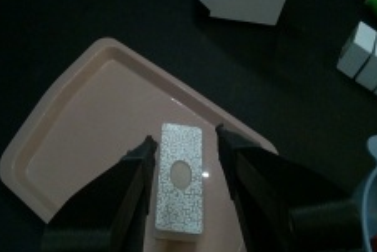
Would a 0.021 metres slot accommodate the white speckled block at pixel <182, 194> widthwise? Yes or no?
No
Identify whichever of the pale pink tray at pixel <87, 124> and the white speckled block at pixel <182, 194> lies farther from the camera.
My answer is the pale pink tray.
